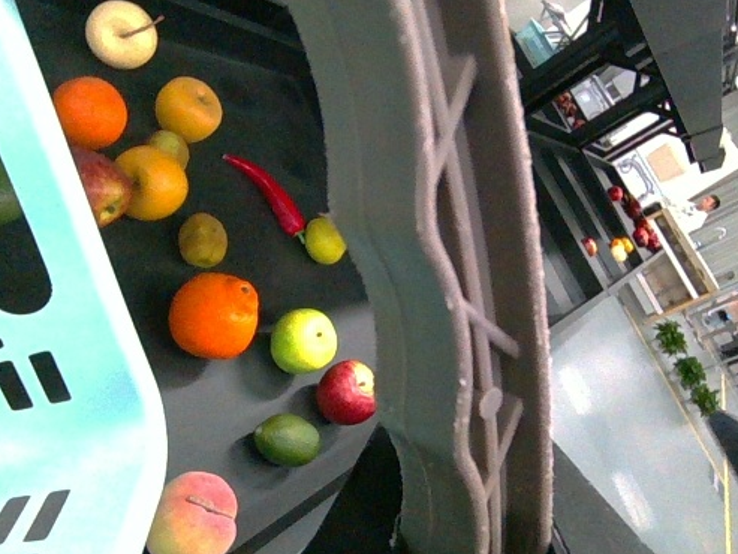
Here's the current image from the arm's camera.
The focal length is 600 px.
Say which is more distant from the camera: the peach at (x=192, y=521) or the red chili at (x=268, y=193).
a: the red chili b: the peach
a
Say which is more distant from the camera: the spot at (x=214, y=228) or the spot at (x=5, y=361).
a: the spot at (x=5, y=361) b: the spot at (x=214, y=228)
b
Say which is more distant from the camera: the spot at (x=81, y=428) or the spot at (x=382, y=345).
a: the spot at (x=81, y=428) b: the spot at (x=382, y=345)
a
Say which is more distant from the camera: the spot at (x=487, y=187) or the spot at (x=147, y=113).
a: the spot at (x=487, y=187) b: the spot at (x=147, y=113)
b
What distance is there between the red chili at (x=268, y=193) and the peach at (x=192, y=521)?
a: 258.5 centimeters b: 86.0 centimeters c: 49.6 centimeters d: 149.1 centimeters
c
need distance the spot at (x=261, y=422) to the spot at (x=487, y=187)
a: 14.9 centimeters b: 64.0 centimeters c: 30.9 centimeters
b
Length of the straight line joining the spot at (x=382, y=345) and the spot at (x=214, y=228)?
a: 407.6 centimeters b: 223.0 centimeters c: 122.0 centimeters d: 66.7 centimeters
d
